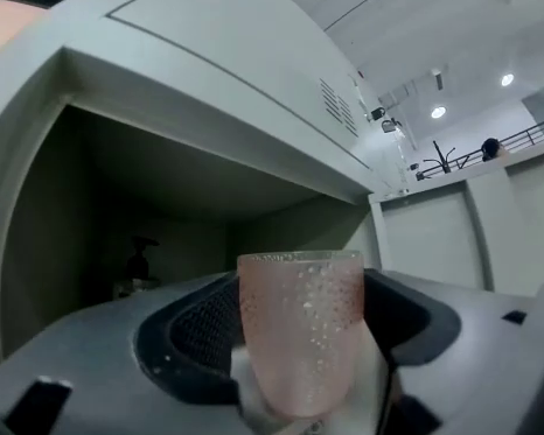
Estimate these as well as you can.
Say the depth of point (x=444, y=86). (in centimetres) Answer in JSON.
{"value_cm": 247.0}

Point (x=439, y=126) and point (x=362, y=194): which of them is farther from the lens? Answer in JSON.
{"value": "point (x=439, y=126)"}

Measure the straight-line distance from point (x=167, y=113) to point (x=444, y=86). (in centimetres) Answer in JSON.
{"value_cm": 600.7}

